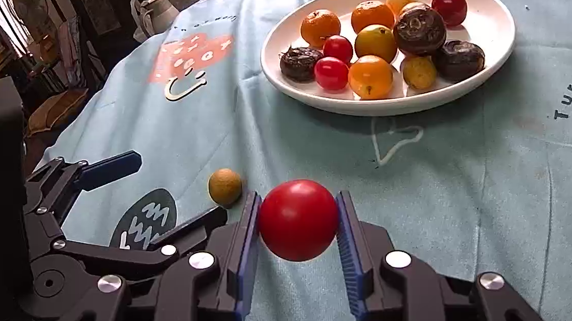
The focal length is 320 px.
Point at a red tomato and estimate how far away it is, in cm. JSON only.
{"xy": [298, 220], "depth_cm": 10.5}
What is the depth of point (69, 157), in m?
0.355
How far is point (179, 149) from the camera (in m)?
0.296
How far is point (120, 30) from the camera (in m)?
1.483
